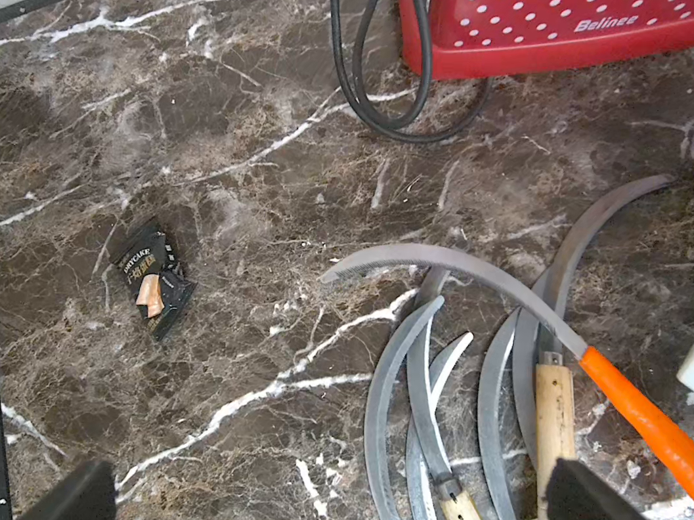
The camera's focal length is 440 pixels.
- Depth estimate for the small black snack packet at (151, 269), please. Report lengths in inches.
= 13.5
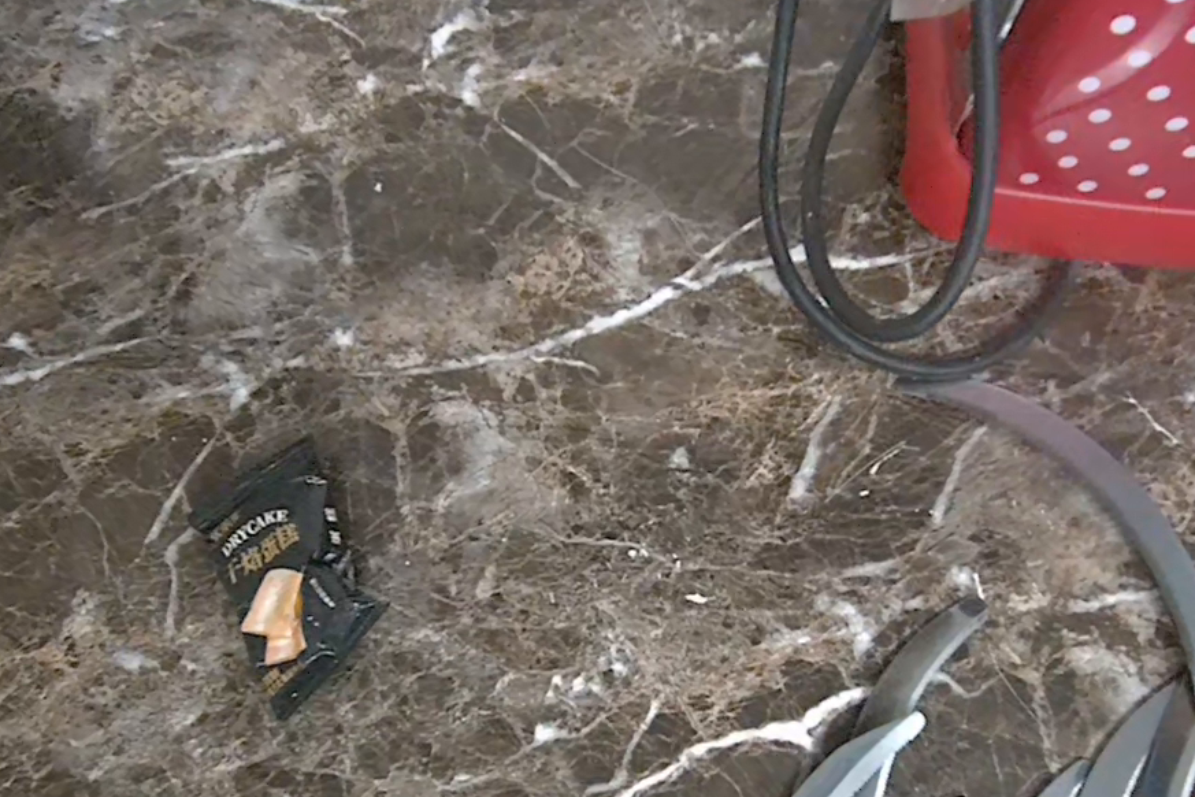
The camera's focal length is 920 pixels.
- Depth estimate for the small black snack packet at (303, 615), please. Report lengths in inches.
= 12.3
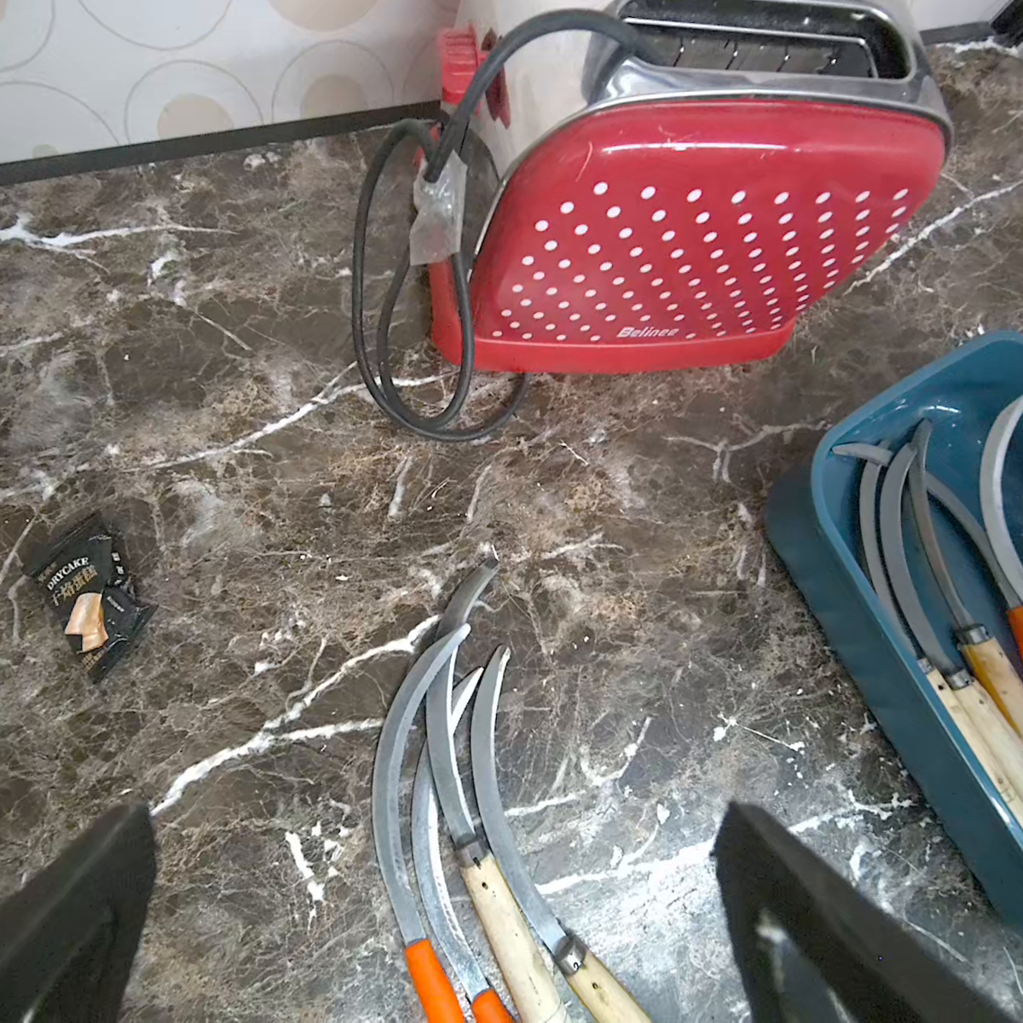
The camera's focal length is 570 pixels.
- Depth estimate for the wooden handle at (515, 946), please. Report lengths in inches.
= 12.3
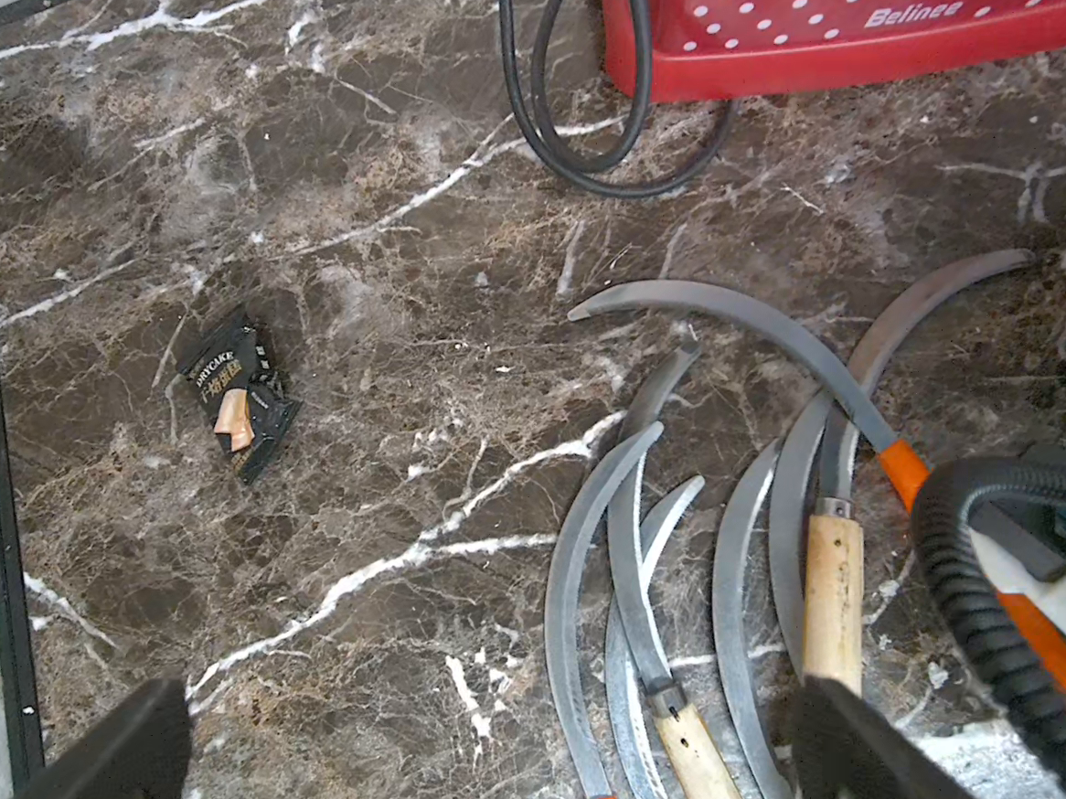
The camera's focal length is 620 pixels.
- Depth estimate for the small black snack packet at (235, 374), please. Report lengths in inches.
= 13.0
